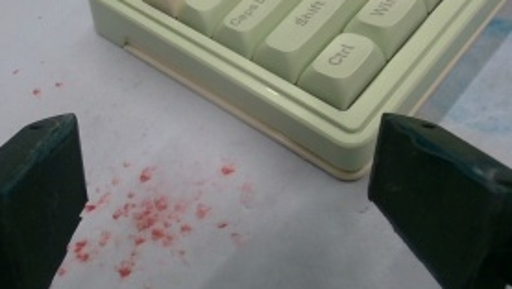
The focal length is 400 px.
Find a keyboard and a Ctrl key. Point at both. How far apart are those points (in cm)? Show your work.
Keyboard: pixel (315, 32), depth ≈ 12.7 cm
Ctrl key: pixel (346, 65), depth ≈ 11.9 cm
Offset across the image ≈ 1.4 cm
Depth offset = 12.7 − 11.9 = 0.8 cm
Distance = √(offset across the image² + depth offset²) = √(1.4² + 0.8²) = 1.6 cm
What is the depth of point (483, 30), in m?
0.145
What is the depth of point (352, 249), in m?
0.122
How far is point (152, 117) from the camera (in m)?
0.168
